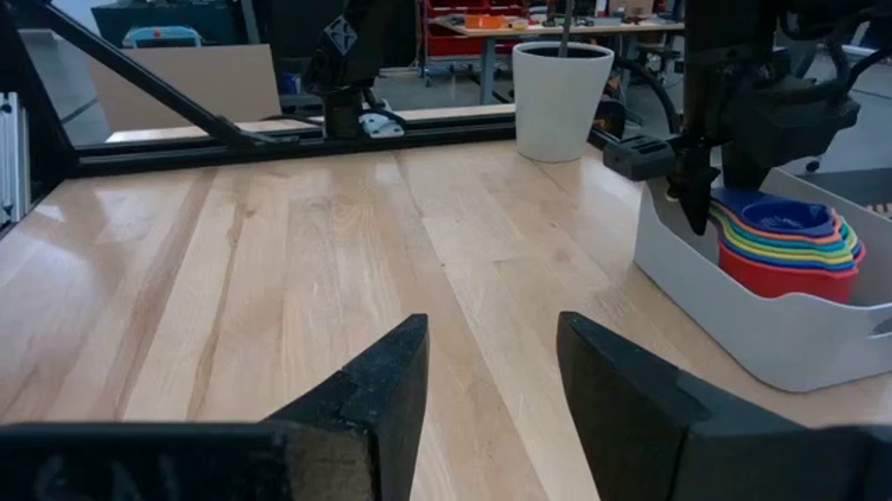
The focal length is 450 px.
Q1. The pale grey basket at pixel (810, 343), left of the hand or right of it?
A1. Right.

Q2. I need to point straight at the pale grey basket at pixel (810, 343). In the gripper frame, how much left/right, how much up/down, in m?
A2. Right 0.209 metres, down 0.090 metres.

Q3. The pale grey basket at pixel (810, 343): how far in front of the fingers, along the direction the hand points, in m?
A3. 0.141 metres.

